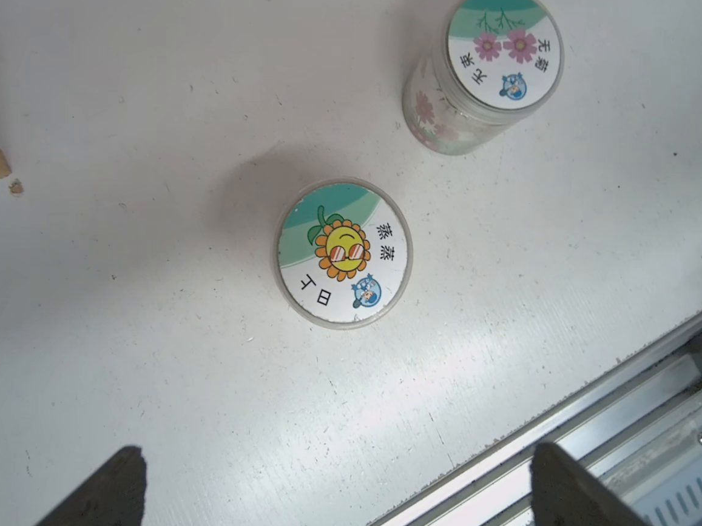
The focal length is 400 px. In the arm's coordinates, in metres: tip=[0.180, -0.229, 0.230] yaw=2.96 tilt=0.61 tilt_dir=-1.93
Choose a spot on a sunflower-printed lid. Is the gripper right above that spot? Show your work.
Sunflower-printed lid: pixel (345, 243)
Where the gripper would land: (284, 335)
Offset right in the picture ≈ 0.033 m
Offset up in the picture ≈ 0.058 m
Picture right, in the arm's axes = (cos(yaw), sin(yaw)) = (cos(2.96), sin(2.96)) = (-0.984, 0.181)
Picture up, in the arm's axes = (-sin(yaw), cos(yaw)) = (-0.181, -0.984)
Move = offset right × picture right + offset up × picture up = 0.033 × (-0.984, 0.181) + 0.058 × (-0.181, -0.984) = (-0.043, -0.051) m
Goal = tip + move = (0.180, -0.229) + (-0.043, -0.051) = (0.137, -0.280) m
Length of the move = √((-0.043)² + (-0.051)²) = 0.067 m
Lined up (within 0.02 m)? 0.067 ≥ 0.02, so no
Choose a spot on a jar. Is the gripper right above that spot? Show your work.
Jar: pixel (486, 76)
Where the gripper would land: (284, 335)
Offset right in the picture ≈ 0.120 m
Offset up in the picture ≈ 0.154 m
Picture right, in the arm's axes = (cos(yaw), sin(yaw)) = (cos(2.96), sin(2.96)) = (-0.984, 0.181)
Picture up, in the arm's axes = (-sin(yaw), cos(yaw)) = (-0.181, -0.984)
Move = offset right × picture right + offset up × picture up = 0.120 × (-0.984, 0.181) + 0.154 × (-0.181, -0.984) = (-0.146, -0.130) m
Goal = tip + move = (0.180, -0.229) + (-0.146, -0.130) = (0.034, -0.359) m
Length of the move = √((-0.146)² + (-0.130)²) = 0.195 m
Lined up (within 0.02 m)? 0.195 ≥ 0.02, so no
